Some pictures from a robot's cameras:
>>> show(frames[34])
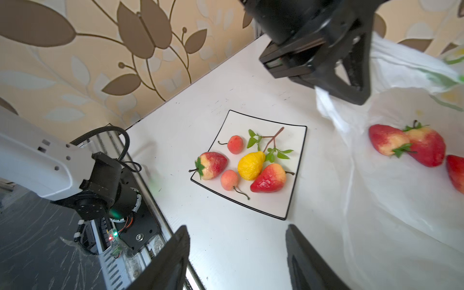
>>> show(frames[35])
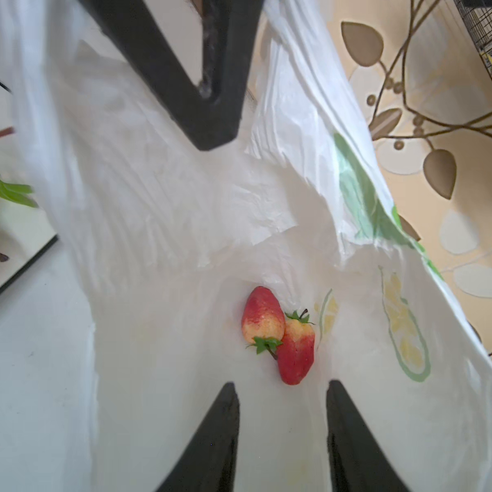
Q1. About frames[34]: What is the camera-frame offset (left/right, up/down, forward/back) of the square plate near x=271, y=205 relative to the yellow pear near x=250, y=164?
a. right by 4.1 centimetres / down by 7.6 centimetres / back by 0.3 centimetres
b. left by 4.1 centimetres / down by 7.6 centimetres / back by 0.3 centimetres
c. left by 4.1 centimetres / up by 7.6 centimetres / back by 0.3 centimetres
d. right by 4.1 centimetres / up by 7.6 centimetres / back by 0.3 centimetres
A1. a.

